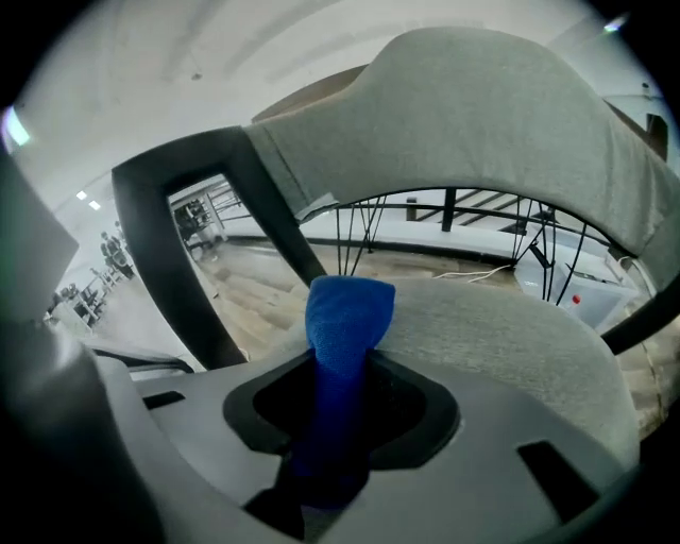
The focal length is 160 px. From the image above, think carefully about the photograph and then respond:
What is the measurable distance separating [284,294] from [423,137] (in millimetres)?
884

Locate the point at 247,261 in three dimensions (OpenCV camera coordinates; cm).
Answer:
(-82.7, -8.2, 128.8)

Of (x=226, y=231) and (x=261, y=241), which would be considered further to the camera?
(x=226, y=231)

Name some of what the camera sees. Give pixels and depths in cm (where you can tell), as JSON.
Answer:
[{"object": "seat", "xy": [509, 340]}, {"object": "cloth", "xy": [346, 313], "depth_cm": 10.4}]

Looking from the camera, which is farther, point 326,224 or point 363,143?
point 326,224

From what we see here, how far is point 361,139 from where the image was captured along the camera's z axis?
15.4 cm

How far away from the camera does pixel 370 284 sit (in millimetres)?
124

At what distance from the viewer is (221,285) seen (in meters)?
1.082

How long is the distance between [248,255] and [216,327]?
1500mm

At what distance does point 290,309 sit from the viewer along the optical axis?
0.772 metres

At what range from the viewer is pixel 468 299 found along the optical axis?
147 mm

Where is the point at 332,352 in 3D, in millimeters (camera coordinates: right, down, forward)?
(-6, 48, 89)

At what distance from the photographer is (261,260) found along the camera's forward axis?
1239 mm

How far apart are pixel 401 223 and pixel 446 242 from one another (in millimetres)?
358

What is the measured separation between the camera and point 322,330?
3.91 inches

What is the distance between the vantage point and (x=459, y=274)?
72.5 cm

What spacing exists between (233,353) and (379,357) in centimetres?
13.6

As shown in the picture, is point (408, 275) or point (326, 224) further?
point (326, 224)
